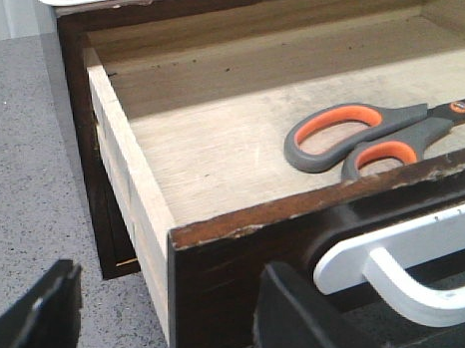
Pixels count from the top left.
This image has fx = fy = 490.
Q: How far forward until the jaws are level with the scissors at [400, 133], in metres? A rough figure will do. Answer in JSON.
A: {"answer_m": 0.18}
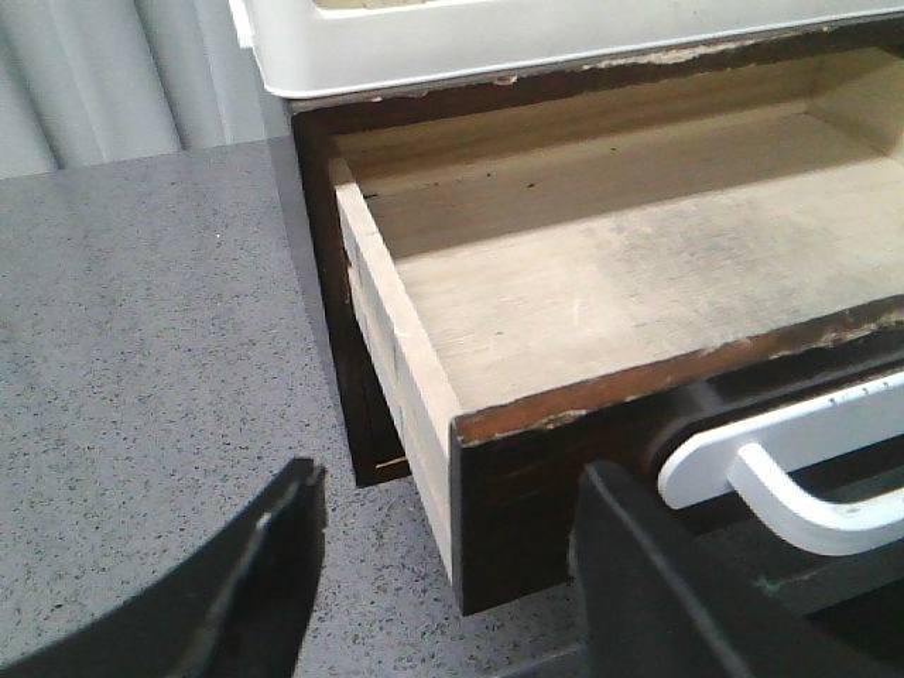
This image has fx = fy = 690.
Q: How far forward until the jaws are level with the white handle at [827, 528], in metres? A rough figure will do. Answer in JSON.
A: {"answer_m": 0.04}
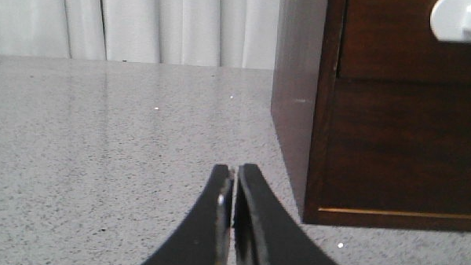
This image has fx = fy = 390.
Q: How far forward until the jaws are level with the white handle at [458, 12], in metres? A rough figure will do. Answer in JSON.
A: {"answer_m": 0.16}
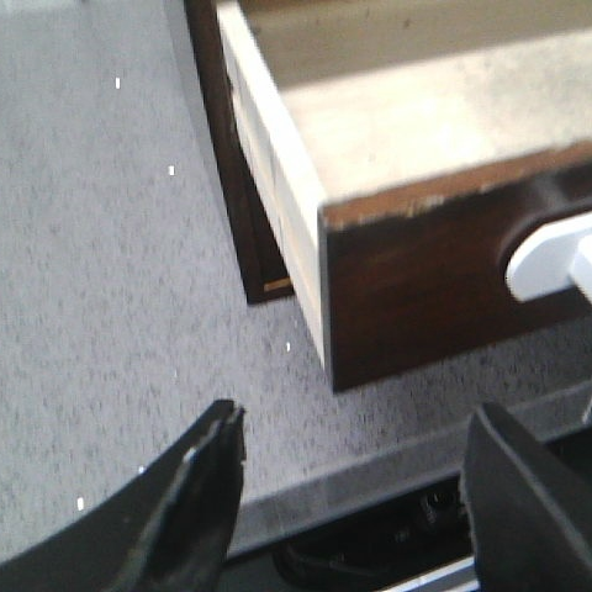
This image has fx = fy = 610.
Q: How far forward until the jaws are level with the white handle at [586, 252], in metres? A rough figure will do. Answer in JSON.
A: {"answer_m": 0.07}
